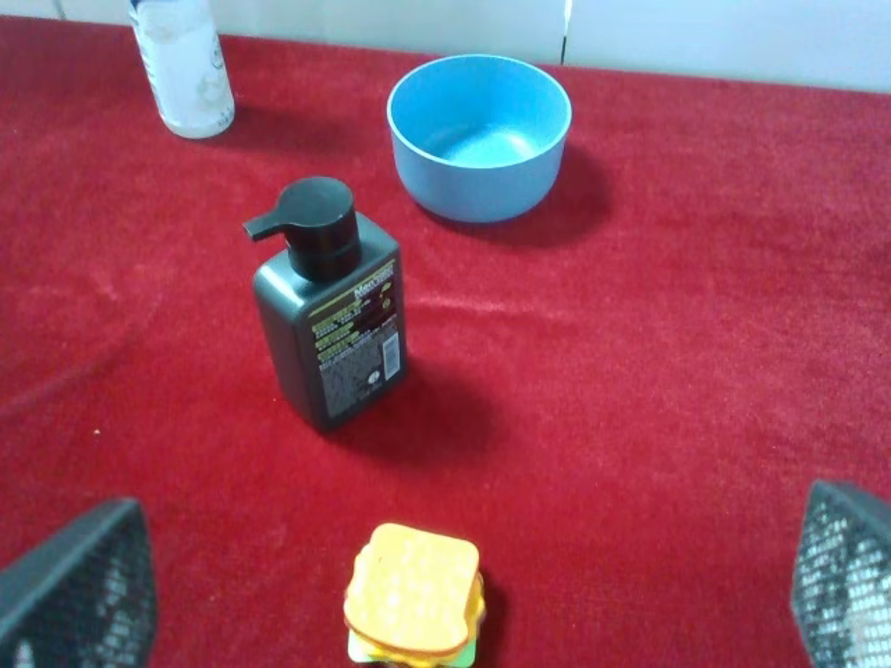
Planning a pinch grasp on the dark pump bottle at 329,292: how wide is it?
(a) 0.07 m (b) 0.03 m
a
